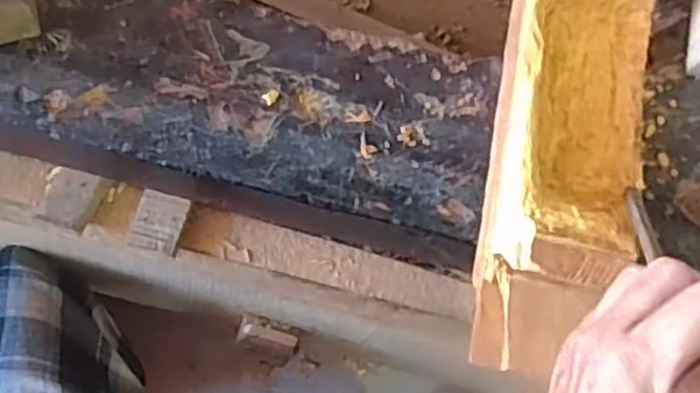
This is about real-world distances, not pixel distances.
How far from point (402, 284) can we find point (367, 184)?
0.284 ft

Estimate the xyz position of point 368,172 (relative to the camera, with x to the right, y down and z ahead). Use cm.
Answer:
(0.9, -1.5, 46.0)

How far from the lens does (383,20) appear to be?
101.5 centimetres

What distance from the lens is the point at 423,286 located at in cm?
50.9

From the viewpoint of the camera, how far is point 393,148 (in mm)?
469

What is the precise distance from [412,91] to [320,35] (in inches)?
2.81

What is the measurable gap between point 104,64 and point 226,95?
84 mm

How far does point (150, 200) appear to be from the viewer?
1.596ft

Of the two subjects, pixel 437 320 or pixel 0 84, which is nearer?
pixel 0 84

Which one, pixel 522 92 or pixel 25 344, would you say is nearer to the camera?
pixel 522 92

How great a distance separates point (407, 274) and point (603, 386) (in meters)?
0.205

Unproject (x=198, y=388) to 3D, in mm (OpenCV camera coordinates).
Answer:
(-222, 278, 1032)

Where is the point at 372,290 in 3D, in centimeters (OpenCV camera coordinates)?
(1.2, 6.3, 50.1)

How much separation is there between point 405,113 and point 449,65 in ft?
0.159

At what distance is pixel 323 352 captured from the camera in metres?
1.088

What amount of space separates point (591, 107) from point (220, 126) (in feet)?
0.763

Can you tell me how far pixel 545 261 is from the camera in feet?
1.344

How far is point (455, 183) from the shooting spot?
1.536ft

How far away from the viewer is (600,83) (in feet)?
1.629

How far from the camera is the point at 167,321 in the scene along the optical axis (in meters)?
1.018
